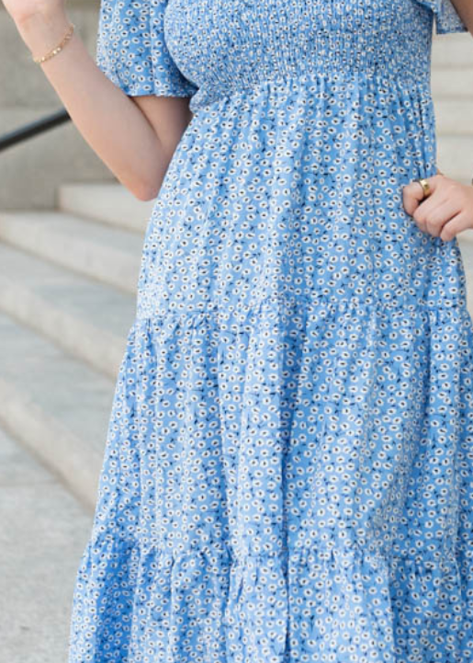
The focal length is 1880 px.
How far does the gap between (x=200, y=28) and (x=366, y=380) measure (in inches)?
21.5

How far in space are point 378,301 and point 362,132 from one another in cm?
24

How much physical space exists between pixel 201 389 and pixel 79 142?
28.6ft

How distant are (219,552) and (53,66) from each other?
71 centimetres

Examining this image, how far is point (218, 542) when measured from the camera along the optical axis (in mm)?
2535

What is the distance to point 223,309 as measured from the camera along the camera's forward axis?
254 cm

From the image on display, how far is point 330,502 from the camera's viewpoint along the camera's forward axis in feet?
7.96

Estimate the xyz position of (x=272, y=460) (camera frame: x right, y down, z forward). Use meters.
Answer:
(0.05, 0.17, 2.44)

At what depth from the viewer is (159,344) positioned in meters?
2.60

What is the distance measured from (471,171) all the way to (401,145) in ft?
16.6

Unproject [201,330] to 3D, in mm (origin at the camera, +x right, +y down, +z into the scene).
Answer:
(-47, -1, 2554)

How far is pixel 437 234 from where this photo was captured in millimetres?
2521

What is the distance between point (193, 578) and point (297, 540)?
187 mm

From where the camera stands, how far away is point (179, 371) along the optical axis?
8.46 ft

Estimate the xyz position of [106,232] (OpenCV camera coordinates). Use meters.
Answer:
(-0.64, -0.49, 9.41)

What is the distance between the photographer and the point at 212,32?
2.59 m

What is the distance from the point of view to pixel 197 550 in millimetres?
2538

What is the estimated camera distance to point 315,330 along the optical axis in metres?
2.49
